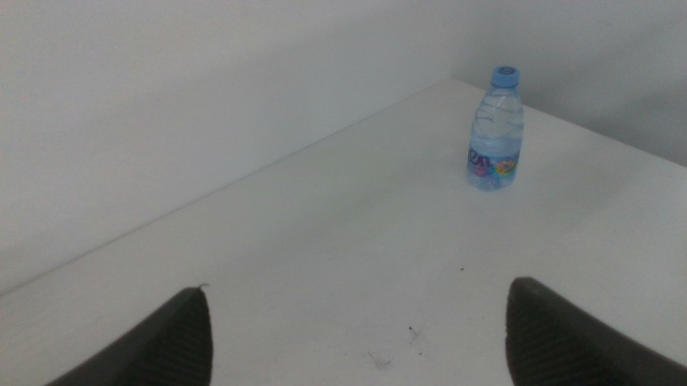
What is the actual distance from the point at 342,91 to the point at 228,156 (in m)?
0.216

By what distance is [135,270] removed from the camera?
0.607 metres

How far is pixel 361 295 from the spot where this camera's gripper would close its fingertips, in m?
0.428

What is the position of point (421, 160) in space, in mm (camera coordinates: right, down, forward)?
(115, -50, 727)

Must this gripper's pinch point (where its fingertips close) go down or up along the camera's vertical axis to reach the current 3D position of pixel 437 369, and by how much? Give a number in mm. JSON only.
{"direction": "down", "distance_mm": 135}

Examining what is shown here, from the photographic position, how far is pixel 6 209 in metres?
0.552

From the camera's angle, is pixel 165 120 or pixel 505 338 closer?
pixel 505 338

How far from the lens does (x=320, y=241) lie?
618 mm

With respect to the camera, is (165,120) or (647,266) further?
(165,120)

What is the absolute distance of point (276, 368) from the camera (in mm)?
478

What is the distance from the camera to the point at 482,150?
0.614 m

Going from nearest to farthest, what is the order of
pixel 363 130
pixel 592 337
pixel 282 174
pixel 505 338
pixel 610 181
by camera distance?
pixel 592 337
pixel 505 338
pixel 610 181
pixel 282 174
pixel 363 130

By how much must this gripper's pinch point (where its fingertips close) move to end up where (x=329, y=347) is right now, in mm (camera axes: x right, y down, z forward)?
(-19, 124, 370)

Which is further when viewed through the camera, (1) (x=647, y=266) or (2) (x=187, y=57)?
(2) (x=187, y=57)

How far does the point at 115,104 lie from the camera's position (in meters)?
0.573

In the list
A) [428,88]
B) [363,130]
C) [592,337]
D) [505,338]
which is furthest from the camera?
[428,88]

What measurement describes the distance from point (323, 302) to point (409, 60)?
1.633 ft

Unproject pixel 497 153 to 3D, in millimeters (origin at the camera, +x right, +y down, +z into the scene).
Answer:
(190, -50, 605)

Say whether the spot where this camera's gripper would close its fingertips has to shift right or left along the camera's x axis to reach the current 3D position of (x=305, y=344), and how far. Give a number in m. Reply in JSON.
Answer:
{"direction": "left", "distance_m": 0.044}

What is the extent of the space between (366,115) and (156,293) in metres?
0.459

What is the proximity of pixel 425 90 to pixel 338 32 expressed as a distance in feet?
0.764

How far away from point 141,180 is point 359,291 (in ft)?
1.068

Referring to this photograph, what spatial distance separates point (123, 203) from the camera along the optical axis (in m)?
0.641

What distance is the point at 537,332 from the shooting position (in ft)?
0.338

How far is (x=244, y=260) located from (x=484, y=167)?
327mm

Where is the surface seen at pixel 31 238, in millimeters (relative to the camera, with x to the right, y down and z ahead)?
(-374, 54, 585)

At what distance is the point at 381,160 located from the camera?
0.740 meters
